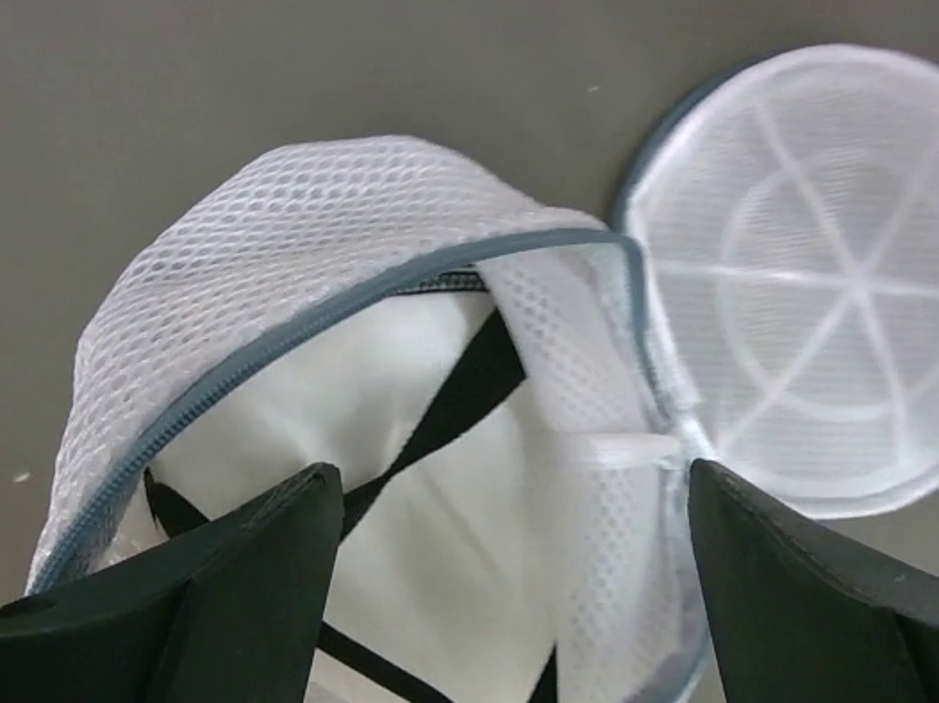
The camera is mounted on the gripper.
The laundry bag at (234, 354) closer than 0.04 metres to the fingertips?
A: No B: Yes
A
